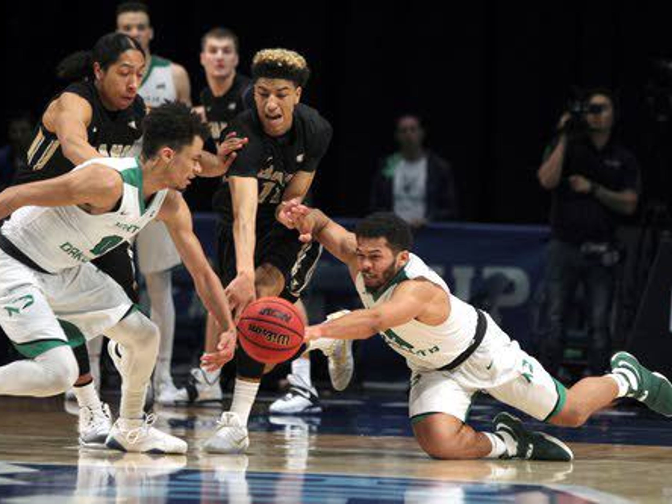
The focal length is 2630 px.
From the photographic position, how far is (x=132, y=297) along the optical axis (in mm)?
12738

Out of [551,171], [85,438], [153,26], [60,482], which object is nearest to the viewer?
[60,482]

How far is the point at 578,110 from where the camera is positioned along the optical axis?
666 inches

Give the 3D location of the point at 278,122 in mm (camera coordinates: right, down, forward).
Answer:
(-283, -638, 12929)

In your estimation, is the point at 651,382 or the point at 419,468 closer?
the point at 419,468

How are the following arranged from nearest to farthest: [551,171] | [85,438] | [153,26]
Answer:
[85,438], [551,171], [153,26]

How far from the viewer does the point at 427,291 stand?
1106 centimetres

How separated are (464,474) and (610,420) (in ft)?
14.8

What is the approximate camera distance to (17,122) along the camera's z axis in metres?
19.9

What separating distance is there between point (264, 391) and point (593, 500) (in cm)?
828

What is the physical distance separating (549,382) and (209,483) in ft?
9.05

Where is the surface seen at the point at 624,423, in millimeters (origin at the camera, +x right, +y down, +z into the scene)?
(1586, 942, 14475)

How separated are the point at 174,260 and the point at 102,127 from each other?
288 cm

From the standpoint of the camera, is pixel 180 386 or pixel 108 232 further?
pixel 180 386

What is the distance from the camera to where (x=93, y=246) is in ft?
35.6

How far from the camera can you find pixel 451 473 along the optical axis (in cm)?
1041

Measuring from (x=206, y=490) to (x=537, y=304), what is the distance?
8750 mm

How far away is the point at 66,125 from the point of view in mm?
12335

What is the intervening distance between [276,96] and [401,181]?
21.2ft

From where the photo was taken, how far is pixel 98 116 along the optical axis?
1274cm

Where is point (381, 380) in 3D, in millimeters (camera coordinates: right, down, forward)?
(312, 888, 18180)

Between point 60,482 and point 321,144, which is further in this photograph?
point 321,144

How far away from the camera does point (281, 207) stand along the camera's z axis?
39.3 feet
